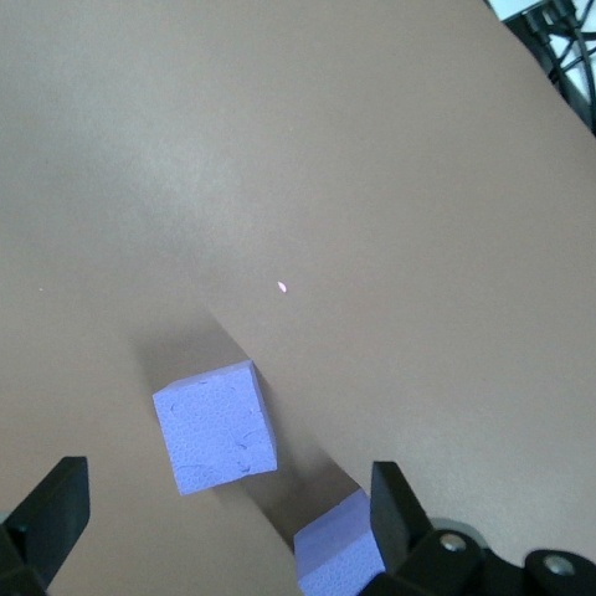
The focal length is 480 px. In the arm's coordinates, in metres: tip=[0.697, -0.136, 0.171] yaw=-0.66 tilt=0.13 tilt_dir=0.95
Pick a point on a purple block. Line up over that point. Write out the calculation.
Purple block: pixel (211, 412)
Where the gripper would land: (244, 421)
Offset right in the picture ≈ -0.019 m
Offset up in the picture ≈ 0.005 m
Picture right, in the arm's axes = (cos(yaw), sin(yaw)) = (cos(-0.66), sin(-0.66)) = (0.790, -0.613)
Picture up, in the arm's axes = (-sin(yaw), cos(yaw)) = (0.613, 0.790)
Move = offset right * picture right + offset up * picture up = -0.019 * (0.790, -0.613) + 0.005 * (0.613, 0.790) = (-0.012, 0.016) m
New position = tip + move = (0.697, -0.136) + (-0.012, 0.016) = (0.685, -0.120) m
Length of the move = sqrt((-0.012)^2 + 0.016^2) = 0.02000 m
Lined up to begin with (within 0.02 m)? 0.02000 >= 0.02, so no
